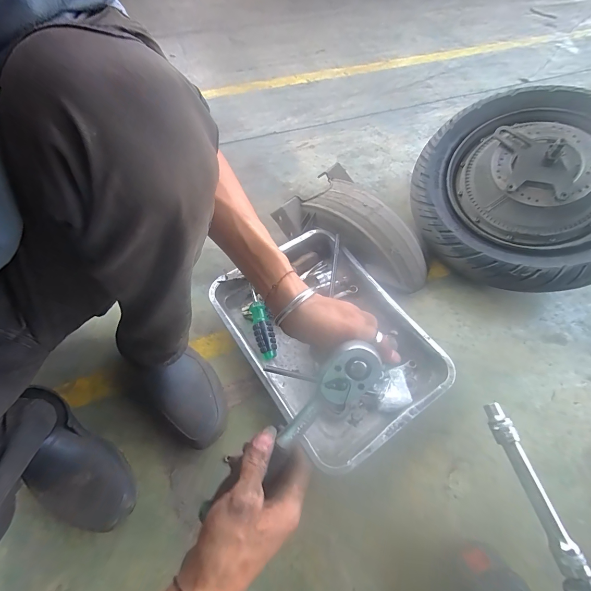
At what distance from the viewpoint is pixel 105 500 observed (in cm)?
41.4

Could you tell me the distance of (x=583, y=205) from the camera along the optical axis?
1.972 feet

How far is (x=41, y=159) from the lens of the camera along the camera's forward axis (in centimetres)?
16.2

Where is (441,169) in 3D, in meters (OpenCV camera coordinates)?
(0.316, -0.275, 0.680)

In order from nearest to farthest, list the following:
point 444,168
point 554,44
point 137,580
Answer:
point 137,580 < point 444,168 < point 554,44

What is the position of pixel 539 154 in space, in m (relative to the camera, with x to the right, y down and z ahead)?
(0.461, -0.267, 0.595)

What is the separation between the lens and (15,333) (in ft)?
1.140

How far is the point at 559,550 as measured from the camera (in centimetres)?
27.6

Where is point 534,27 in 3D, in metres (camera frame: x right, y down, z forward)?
(1.063, -1.196, 1.397)

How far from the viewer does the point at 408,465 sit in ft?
1.655

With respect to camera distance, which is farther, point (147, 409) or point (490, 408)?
point (147, 409)

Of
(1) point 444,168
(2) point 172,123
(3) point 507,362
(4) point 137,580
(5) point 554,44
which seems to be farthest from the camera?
(5) point 554,44

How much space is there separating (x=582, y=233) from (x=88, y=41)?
0.788 m

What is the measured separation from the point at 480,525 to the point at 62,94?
67.3cm

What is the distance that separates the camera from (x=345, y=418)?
52.2 centimetres

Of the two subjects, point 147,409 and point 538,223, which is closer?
point 147,409

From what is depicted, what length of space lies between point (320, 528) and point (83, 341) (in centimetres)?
50.3

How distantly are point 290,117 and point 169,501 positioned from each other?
100.4cm

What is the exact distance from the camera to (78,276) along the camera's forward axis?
0.295 metres

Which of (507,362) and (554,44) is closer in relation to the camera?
(507,362)

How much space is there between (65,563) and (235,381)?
0.324 m

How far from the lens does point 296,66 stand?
1081mm

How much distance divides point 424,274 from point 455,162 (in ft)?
0.867
